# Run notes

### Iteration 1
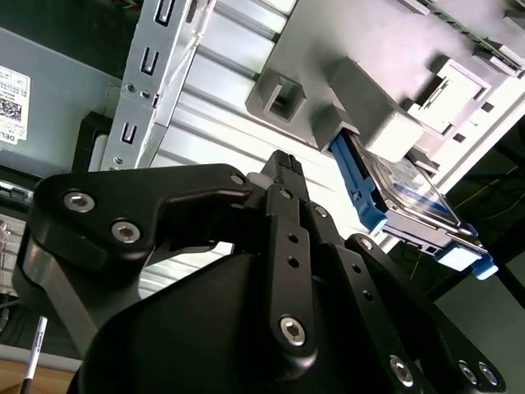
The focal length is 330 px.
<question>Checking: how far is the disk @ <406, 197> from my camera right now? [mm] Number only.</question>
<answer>242</answer>

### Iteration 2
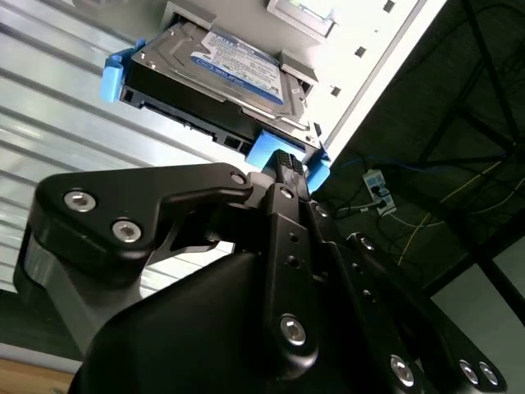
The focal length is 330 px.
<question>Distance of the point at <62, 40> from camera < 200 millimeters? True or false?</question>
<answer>False.</answer>
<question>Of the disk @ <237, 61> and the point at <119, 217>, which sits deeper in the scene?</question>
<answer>disk @ <237, 61></answer>
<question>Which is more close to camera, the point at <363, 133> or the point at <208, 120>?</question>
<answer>point at <208, 120></answer>
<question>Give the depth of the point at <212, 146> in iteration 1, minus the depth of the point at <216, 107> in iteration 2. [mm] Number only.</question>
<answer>201</answer>
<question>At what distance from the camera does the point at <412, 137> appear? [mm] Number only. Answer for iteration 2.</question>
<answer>1225</answer>

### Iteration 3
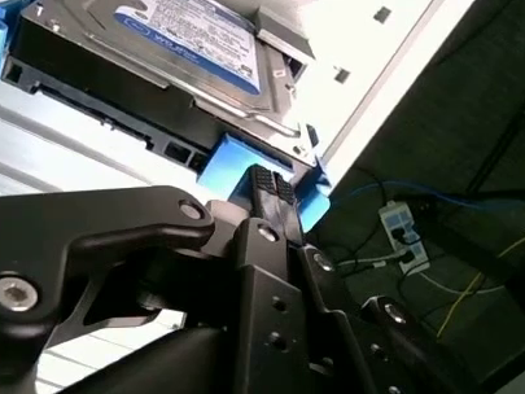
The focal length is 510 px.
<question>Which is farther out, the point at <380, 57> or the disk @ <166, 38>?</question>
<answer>point at <380, 57></answer>
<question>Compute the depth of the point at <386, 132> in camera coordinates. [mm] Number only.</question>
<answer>1249</answer>
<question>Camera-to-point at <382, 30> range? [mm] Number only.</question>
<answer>308</answer>

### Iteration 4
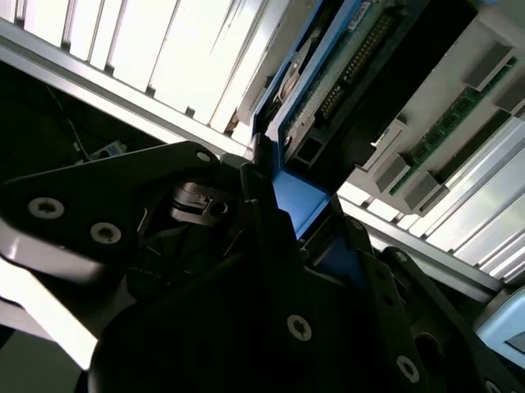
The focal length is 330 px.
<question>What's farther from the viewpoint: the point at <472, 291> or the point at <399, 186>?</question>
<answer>point at <472, 291></answer>

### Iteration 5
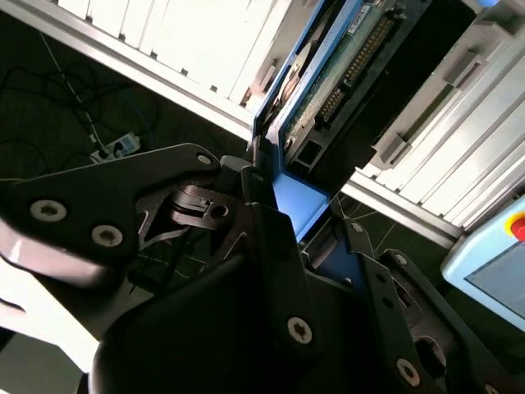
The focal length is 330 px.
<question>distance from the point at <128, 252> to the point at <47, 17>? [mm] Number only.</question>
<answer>433</answer>
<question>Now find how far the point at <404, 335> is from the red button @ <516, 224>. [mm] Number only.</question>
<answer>436</answer>
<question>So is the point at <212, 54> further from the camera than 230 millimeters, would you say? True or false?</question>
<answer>True.</answer>

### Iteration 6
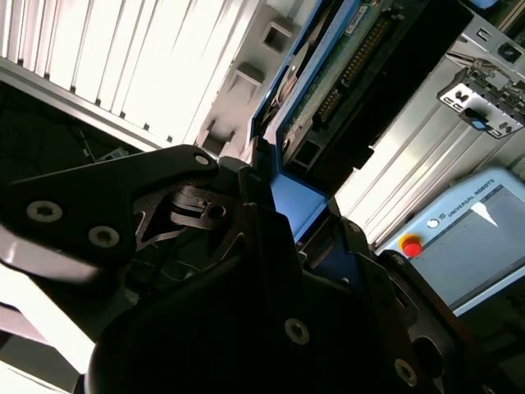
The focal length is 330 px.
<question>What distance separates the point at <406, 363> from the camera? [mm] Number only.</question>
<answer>73</answer>
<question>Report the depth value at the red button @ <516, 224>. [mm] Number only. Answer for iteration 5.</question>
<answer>406</answer>
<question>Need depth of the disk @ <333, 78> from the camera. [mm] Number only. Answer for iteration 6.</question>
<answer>120</answer>
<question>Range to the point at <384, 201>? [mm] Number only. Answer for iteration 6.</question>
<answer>543</answer>
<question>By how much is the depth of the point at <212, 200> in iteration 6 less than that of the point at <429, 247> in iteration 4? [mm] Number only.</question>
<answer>250</answer>
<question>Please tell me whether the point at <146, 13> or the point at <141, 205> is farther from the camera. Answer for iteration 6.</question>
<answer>point at <146, 13></answer>
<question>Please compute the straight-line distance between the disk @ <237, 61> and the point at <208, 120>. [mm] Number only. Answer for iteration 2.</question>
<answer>72</answer>
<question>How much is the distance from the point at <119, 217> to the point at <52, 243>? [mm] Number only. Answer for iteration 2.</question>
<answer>15</answer>
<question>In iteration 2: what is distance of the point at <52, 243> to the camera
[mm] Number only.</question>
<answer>69</answer>
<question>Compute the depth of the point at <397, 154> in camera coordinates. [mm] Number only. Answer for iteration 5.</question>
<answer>390</answer>
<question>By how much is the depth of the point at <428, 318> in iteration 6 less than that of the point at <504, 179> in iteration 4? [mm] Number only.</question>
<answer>211</answer>
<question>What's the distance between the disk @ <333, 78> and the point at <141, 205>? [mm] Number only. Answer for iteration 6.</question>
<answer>82</answer>
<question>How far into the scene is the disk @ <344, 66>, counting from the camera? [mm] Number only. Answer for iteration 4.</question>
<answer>113</answer>
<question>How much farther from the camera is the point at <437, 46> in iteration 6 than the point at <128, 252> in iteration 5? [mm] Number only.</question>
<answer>33</answer>
